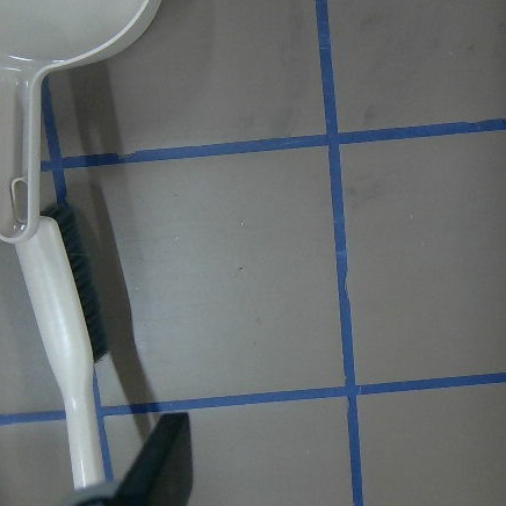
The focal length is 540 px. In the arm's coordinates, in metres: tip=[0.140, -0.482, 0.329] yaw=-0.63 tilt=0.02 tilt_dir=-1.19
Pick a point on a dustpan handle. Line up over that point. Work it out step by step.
Dustpan handle: at (15, 183)
Where the gripper would land: (323, 250)
Error right in the image ≈ -0.232 m
Error up in the image ≈ 0.069 m
Image right, in the arm's axes = (cos(yaw), sin(yaw)) = (cos(-0.63), sin(-0.63)) = (0.808, -0.589)
Image up, in the arm's axes = (-sin(yaw), cos(yaw)) = (0.589, 0.808)
Move = error right × image right + error up × image up = -0.232 × (0.808, -0.589) + 0.069 × (0.589, 0.808) = (-0.147, 0.192) m
New position = tip + move = (0.140, -0.482) + (-0.147, 0.192) = (-0.007, -0.290) m
Length of the move = √((-0.147)² + 0.192²) = 0.242 m
Lined up before moving (within 0.02 m)? 0.242 ≥ 0.02, so no
